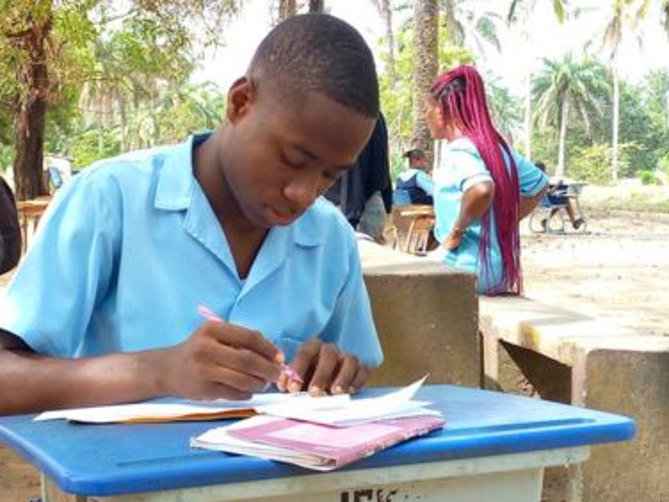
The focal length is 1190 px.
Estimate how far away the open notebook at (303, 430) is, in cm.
143.0
